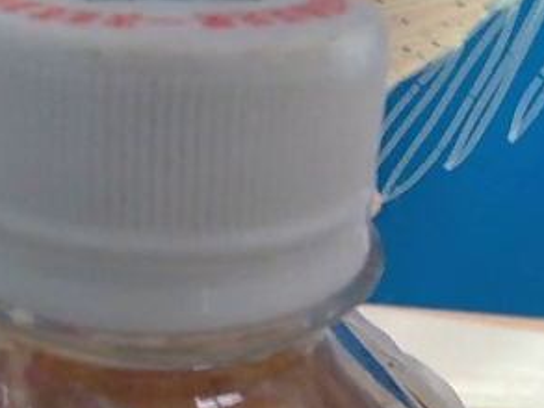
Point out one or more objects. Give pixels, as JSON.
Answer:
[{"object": "clear white-capped bottle", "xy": [162, 336]}]

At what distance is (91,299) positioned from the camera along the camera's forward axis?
0.235ft

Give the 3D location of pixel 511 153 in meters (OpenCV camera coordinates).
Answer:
(0.126, -0.027, 0.414)

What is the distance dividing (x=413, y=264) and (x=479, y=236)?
0.138ft

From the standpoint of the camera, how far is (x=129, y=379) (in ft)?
0.24

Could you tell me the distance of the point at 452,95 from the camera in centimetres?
37.7

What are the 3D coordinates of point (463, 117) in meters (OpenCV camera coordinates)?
(0.095, -0.043, 0.390)

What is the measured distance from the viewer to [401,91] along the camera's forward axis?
37.0 centimetres

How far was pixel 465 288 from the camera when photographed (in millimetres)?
498

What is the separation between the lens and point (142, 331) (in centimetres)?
7.2

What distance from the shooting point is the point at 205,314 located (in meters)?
0.07

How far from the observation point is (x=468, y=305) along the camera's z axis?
1.682 feet

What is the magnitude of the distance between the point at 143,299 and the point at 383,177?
349 millimetres
